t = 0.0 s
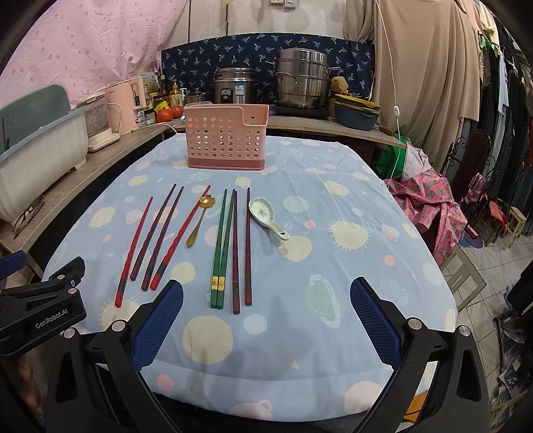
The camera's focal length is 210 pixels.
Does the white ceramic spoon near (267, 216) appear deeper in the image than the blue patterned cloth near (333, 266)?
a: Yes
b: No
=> a: Yes
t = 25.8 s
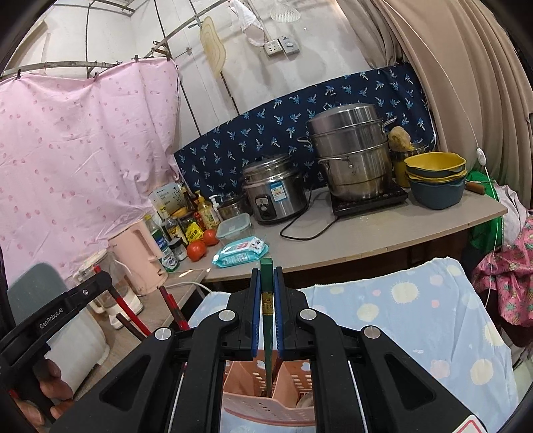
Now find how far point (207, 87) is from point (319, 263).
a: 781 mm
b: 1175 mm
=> b: 1175 mm
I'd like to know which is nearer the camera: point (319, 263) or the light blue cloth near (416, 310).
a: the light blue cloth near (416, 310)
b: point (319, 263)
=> a: the light blue cloth near (416, 310)
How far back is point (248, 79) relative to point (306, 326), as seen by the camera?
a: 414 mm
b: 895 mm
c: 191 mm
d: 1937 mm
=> b: 895 mm
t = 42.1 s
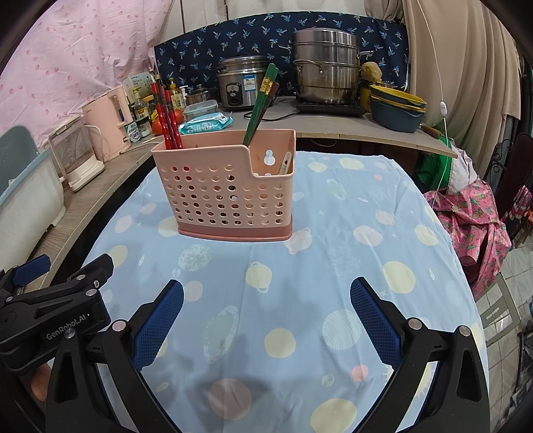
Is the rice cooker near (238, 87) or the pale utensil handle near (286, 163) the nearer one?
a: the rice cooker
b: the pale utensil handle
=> b: the pale utensil handle
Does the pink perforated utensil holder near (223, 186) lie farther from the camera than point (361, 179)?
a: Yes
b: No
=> b: No
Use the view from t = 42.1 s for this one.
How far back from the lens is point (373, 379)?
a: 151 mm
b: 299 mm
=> a: 151 mm
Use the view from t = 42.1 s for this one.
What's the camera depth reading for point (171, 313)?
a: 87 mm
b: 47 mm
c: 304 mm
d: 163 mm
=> a: 87 mm
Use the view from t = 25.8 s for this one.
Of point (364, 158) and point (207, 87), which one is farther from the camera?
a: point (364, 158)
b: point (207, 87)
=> b: point (207, 87)
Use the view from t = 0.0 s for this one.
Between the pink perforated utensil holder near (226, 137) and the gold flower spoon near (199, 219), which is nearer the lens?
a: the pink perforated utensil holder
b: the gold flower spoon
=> b: the gold flower spoon
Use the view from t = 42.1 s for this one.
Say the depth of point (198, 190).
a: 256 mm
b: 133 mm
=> a: 256 mm
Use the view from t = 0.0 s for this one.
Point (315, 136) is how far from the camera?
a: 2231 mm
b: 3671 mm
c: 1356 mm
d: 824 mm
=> d: 824 mm
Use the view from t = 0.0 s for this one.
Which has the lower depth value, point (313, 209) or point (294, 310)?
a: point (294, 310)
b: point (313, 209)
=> a: point (294, 310)
